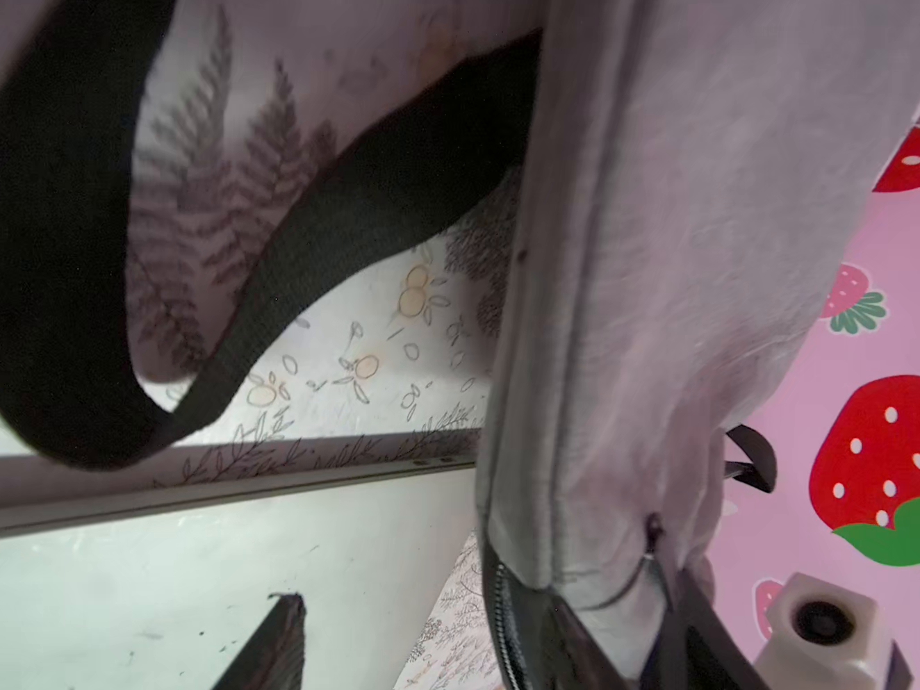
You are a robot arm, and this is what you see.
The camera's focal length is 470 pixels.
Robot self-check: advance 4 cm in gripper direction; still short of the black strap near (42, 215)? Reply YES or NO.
NO

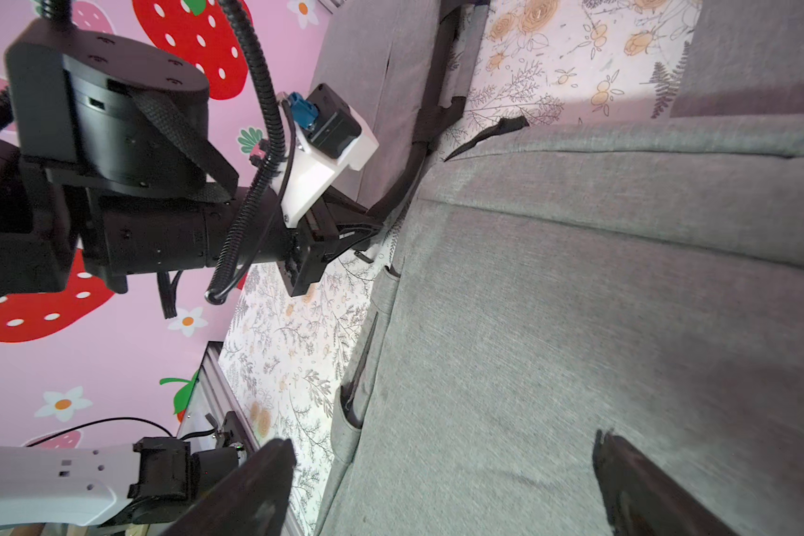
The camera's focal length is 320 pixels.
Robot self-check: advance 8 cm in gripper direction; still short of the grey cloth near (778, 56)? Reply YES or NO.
YES

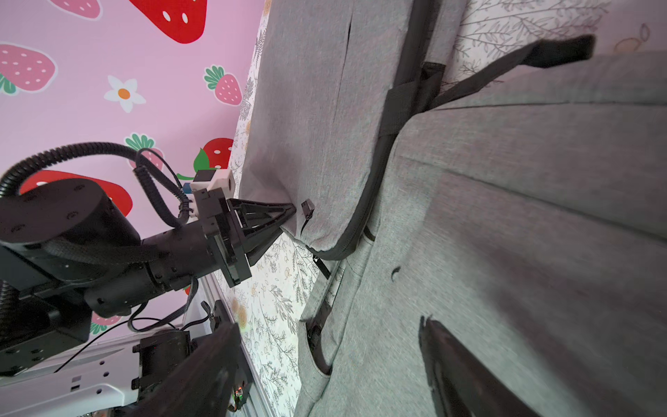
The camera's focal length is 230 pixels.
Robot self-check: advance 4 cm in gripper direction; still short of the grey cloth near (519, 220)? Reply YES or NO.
NO

